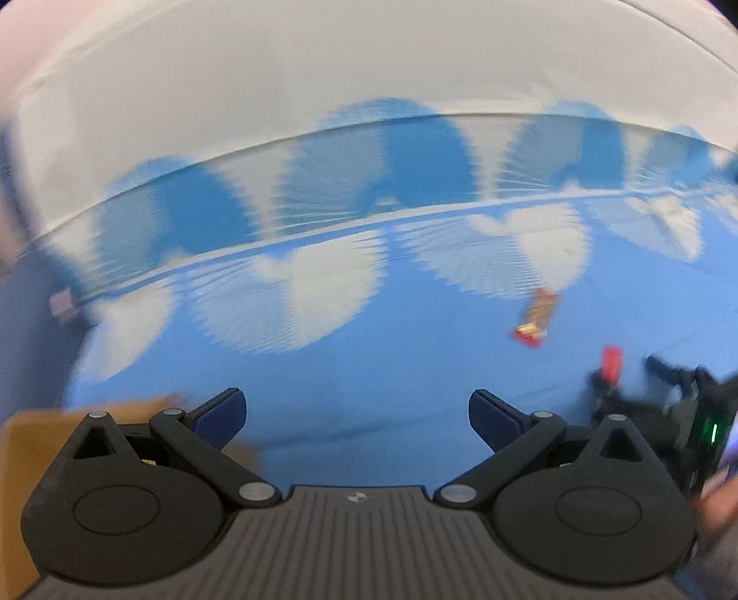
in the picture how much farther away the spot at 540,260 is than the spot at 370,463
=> 9.8 cm.
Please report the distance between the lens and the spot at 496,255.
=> 39.1 cm.
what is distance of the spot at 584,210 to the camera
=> 41.6 cm.
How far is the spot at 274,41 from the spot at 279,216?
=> 21.7 cm.
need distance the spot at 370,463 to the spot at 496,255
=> 27.7 cm.
